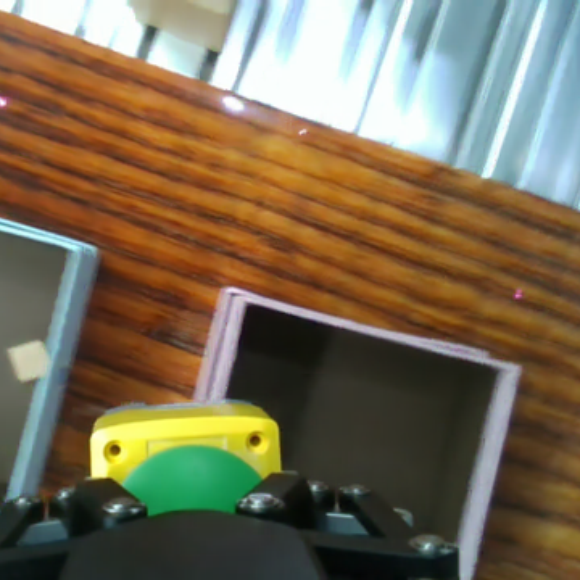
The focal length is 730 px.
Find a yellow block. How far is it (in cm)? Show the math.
Location: (137, 432)
Endpoints: (91, 445), (278, 438)
Span in pixels = √((278 - 91)² + (445 - 438)²) = 187 px
Physical span ≈ 4.6 cm
Distance from the camera = focal length · physical span / span in pixels = 730 · 4.6 / 187 = 18.0 cm
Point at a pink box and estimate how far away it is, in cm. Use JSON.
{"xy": [387, 401], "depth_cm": 42.8}
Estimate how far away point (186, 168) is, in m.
0.44
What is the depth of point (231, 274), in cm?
43.5
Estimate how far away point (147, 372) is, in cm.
43.2
